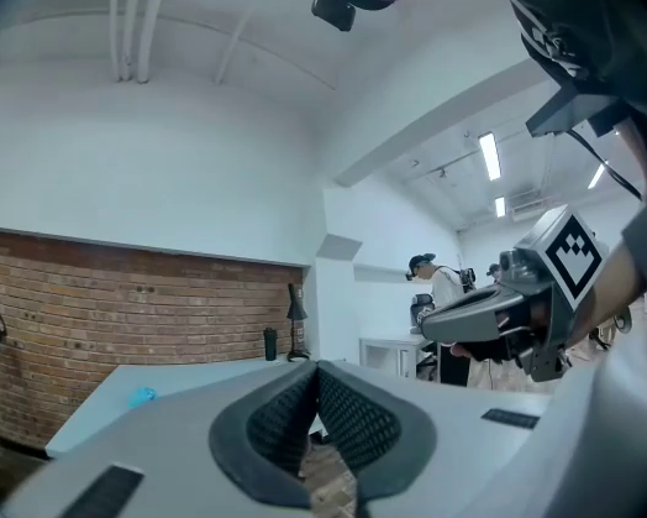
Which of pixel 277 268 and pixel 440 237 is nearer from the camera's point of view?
pixel 277 268

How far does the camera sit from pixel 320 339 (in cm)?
125.6

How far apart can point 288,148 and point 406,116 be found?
0.990 meters

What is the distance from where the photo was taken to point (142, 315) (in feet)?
2.460

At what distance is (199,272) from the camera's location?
3.328 feet

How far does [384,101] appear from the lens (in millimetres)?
1145

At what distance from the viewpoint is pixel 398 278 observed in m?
2.469

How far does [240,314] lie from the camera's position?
3.681 ft

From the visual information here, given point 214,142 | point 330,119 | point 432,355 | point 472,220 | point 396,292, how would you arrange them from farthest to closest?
1. point 472,220
2. point 432,355
3. point 396,292
4. point 330,119
5. point 214,142

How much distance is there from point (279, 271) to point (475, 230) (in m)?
6.056

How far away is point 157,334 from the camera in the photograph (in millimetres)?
779

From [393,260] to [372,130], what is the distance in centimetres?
147.4

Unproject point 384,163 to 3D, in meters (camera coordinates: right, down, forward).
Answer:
(0.488, -0.755, 1.369)

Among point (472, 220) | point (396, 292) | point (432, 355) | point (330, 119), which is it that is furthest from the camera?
point (472, 220)

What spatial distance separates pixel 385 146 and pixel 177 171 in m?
1.392

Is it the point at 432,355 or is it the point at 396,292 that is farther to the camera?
the point at 432,355

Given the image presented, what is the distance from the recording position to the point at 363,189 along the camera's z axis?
2.155 m

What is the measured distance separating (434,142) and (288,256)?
98.04 inches

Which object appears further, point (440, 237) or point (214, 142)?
point (440, 237)

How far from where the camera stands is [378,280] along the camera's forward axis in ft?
7.064

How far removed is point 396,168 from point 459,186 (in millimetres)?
1603

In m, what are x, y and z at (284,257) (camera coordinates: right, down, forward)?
(-0.271, -0.010, 1.280)

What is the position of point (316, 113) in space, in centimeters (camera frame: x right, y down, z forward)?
(-5.6, -157.8, 173.6)
